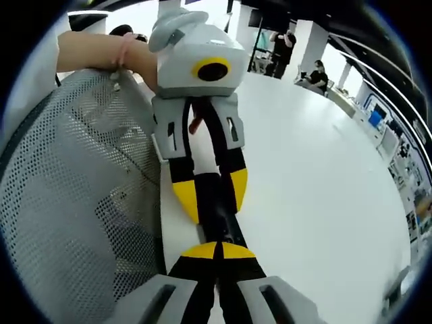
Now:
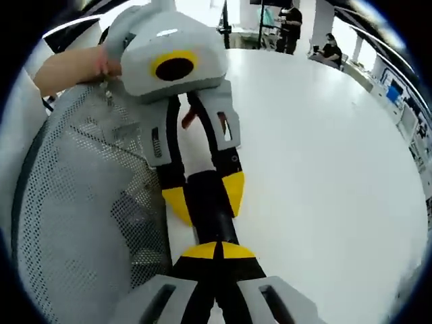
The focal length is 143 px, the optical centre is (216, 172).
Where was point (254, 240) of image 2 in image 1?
[250, 241]
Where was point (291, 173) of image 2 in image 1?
[280, 182]
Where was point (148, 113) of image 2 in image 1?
[164, 106]
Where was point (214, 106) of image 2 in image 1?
[224, 111]
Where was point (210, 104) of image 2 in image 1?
[221, 110]
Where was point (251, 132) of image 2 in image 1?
[244, 144]
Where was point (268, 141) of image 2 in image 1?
[260, 153]
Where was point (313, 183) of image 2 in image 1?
[300, 191]
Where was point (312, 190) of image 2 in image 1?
[299, 198]
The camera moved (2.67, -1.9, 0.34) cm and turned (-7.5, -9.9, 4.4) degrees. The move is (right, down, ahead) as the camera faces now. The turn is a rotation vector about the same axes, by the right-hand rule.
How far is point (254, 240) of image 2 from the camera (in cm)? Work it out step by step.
In image 1: (250, 241)
Lens distortion: too large to triangulate
Depth: about 13.6 cm
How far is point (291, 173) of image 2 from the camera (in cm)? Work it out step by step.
In image 1: (280, 182)
Lens distortion: too large to triangulate
Depth: about 17.0 cm
